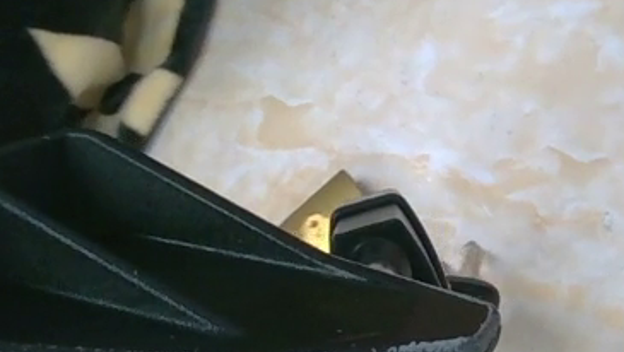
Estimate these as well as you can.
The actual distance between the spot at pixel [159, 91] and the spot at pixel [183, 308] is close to 33 cm.
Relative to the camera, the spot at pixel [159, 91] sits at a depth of 41 cm.
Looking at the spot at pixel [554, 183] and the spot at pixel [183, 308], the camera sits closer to the spot at pixel [183, 308].
